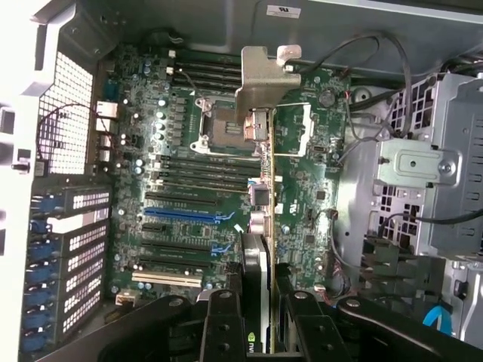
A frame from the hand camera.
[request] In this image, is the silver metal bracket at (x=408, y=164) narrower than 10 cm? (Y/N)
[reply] Y
